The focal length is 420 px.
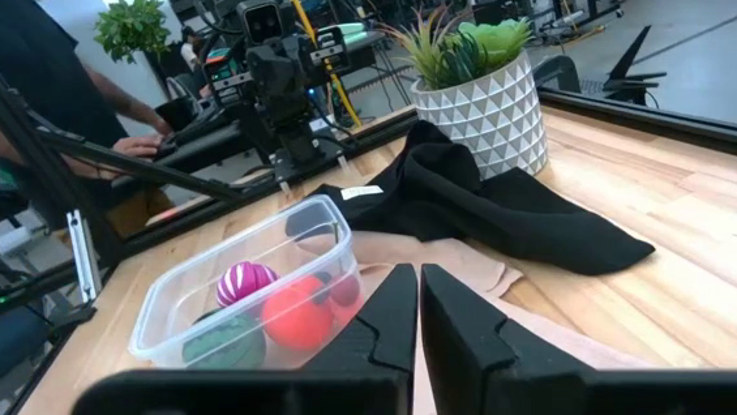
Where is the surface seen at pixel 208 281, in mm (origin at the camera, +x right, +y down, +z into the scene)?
(-146, 67, 393)

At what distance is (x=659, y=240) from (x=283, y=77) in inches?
17.07

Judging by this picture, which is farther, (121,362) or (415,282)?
(121,362)

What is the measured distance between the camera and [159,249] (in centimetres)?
70.7

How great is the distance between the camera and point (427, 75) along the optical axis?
1.474 feet

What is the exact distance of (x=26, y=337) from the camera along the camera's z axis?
140.7 cm

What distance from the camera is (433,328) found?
0.087m

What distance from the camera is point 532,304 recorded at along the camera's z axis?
0.306m

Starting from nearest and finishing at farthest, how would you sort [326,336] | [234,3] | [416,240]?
[326,336] → [416,240] → [234,3]

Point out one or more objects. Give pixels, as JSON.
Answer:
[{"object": "tub", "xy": [248, 296]}]

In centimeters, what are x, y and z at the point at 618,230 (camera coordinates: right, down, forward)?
(20.0, 1.8, 33.0)

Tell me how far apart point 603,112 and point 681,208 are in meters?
0.228

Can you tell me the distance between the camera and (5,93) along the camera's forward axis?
602 mm

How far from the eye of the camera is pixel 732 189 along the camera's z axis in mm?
330

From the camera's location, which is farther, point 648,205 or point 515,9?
point 515,9

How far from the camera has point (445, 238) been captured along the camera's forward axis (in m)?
0.406

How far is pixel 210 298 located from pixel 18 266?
1.848ft

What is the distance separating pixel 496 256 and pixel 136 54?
60.09 inches
